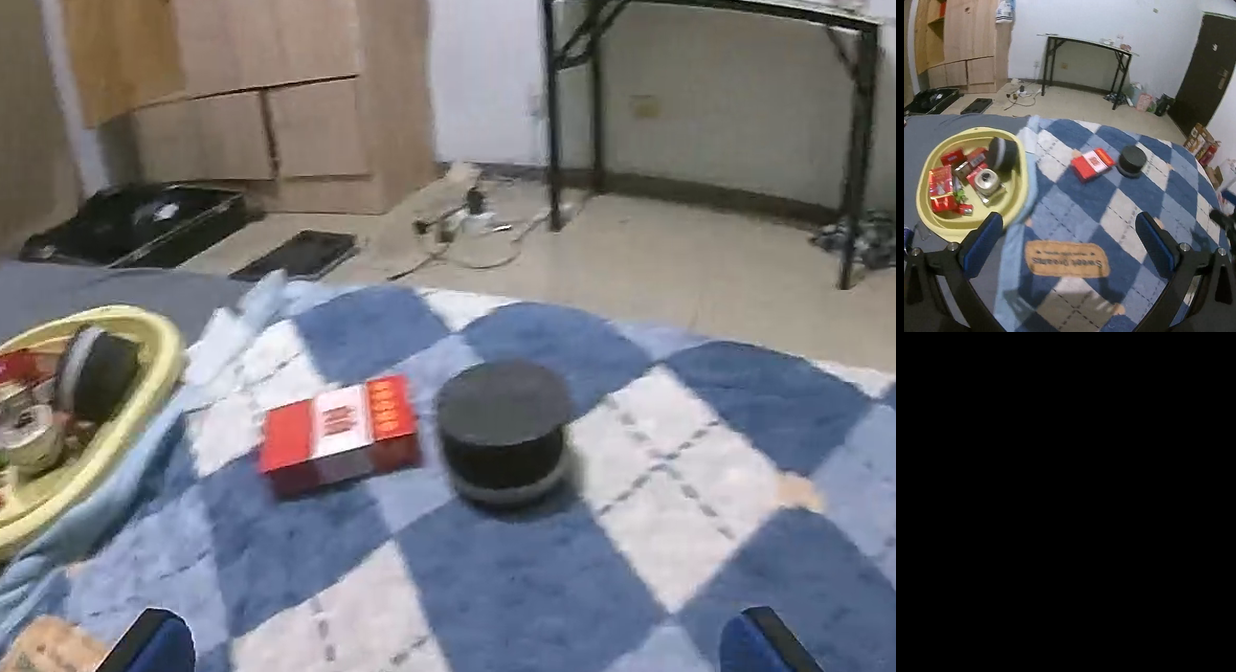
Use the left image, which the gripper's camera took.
Tell me the width of the black round puck-like jar @ (505, 434) in the real world.
=> 7.1 cm
The blue checked blanket @ (552, 654) and the black round puck-like jar @ (505, 434): which is further from the camera?
=> the black round puck-like jar
If I drew a straight line from the blue checked blanket @ (552, 654) to the black round puck-like jar @ (505, 434), how long would it be?
=> 11.5 cm
